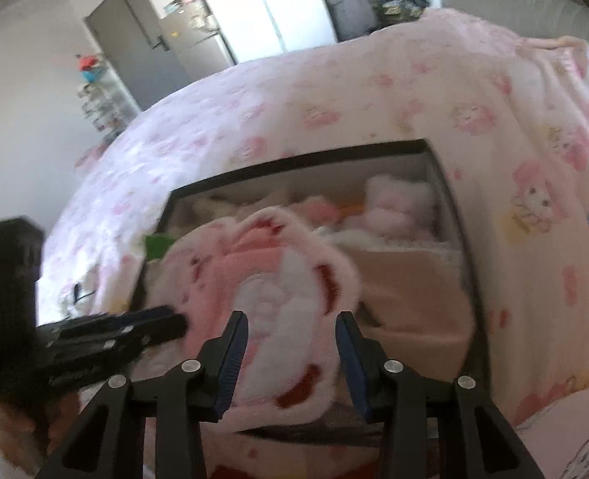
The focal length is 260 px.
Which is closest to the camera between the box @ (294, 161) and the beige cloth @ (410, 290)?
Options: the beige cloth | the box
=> the beige cloth
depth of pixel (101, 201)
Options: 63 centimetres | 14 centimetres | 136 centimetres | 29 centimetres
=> 63 centimetres
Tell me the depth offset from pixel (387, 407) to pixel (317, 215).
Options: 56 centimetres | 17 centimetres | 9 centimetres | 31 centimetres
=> 17 centimetres
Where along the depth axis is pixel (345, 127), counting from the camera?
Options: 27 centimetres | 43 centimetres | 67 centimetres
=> 43 centimetres
